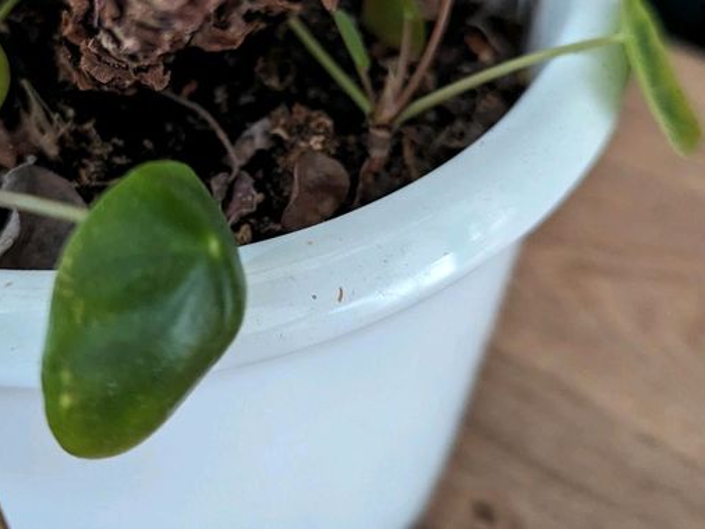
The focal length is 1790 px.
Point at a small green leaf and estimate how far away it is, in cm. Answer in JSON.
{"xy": [140, 309], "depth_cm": 18.4}
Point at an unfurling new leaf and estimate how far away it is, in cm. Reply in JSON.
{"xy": [656, 71], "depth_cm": 23.0}
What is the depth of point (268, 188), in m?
0.24
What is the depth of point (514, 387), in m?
0.33
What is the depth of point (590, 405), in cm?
32.5
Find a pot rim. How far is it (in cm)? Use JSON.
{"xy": [280, 267], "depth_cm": 21.2}
